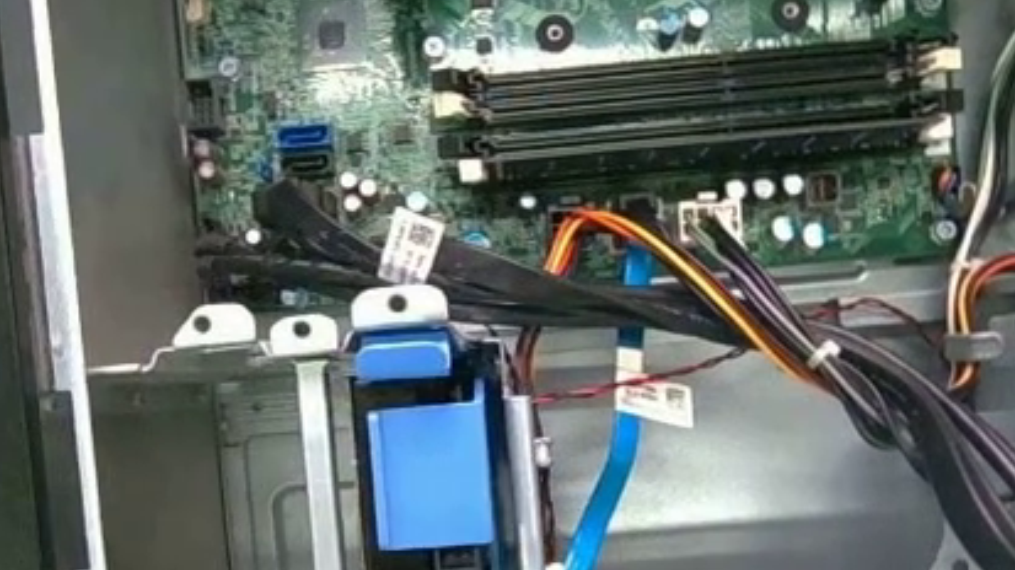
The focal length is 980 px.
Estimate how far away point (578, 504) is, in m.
0.34
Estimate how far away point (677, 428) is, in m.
0.34
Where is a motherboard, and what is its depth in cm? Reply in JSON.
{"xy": [482, 30], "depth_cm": 31.2}
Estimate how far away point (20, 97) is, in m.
0.17
